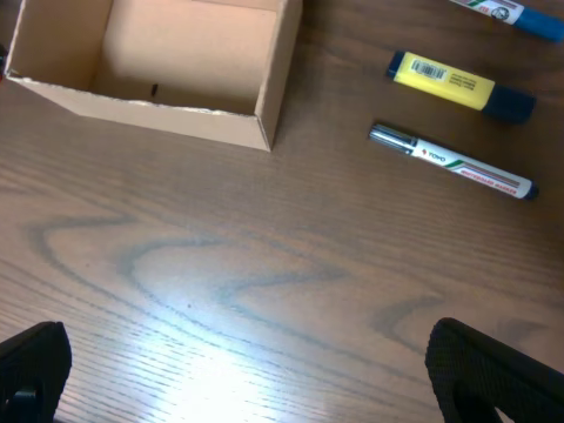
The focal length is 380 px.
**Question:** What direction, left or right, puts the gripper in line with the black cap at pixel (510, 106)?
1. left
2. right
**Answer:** 2. right

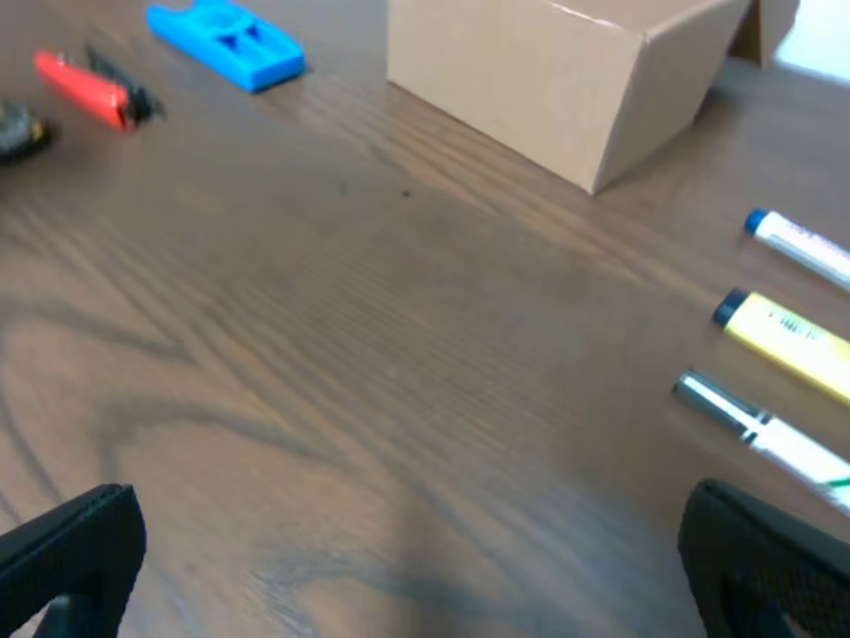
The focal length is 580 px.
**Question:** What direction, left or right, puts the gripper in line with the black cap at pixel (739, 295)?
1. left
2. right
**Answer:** 2. right

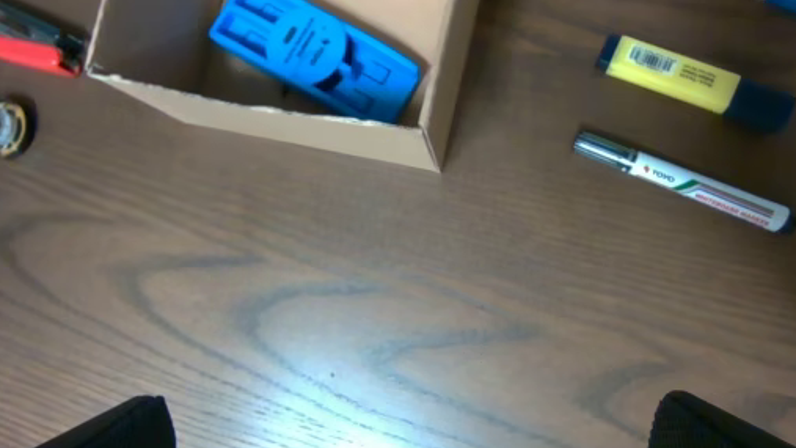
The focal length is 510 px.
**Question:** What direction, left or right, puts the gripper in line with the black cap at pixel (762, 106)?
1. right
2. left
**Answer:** 1. right

